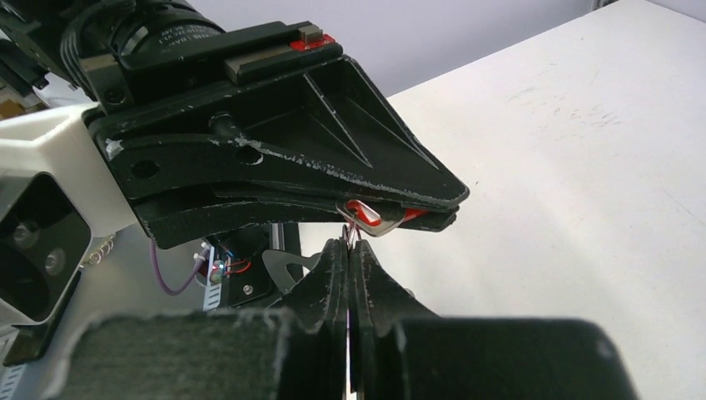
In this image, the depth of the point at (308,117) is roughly 157 millimetres.
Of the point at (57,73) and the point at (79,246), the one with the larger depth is the point at (57,73).
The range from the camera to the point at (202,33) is 174 millimetres.
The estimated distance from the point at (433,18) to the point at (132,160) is 687 millimetres.
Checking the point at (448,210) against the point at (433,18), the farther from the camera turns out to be the point at (433,18).
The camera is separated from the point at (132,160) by 119 millimetres.
